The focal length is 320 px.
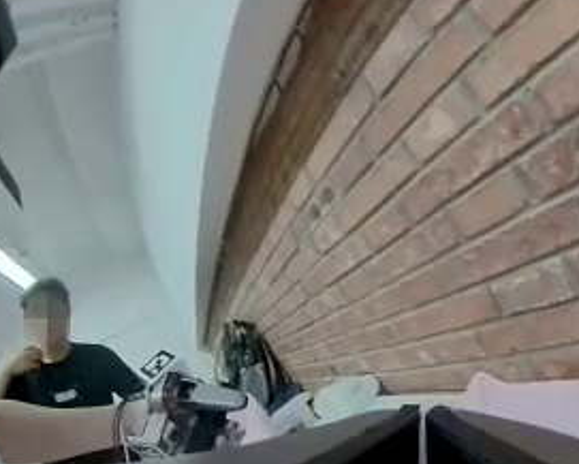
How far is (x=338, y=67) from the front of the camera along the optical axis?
480mm

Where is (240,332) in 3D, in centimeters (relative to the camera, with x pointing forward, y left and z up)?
(152.9, 24.0, -45.4)

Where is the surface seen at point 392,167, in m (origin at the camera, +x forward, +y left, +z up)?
(0.449, -0.142, 0.095)

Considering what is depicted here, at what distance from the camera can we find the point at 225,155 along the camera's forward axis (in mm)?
778

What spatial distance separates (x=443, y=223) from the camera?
395mm

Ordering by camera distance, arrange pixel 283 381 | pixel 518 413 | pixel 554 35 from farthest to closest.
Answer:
pixel 283 381 → pixel 518 413 → pixel 554 35

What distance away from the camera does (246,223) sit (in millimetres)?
1081

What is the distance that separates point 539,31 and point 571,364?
15.37 inches

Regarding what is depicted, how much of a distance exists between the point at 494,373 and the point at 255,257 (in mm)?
855

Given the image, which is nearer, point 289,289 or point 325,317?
point 325,317

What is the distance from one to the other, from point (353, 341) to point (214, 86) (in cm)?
60.1

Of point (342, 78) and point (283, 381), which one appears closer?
point (342, 78)

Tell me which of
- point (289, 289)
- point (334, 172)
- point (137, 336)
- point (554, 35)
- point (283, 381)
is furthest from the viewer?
point (137, 336)

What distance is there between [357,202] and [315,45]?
27.2 cm

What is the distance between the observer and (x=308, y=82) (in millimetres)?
558

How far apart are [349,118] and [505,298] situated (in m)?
0.356

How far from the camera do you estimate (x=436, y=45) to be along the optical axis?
1.055ft

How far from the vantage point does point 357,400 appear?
0.679 metres

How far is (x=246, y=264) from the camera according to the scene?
1.247m

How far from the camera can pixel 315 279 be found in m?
0.791

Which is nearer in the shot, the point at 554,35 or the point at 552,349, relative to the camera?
the point at 554,35

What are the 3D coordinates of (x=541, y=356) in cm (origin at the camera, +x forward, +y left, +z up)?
(31.1, -31.1, -16.5)

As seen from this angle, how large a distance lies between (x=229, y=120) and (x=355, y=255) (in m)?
0.367
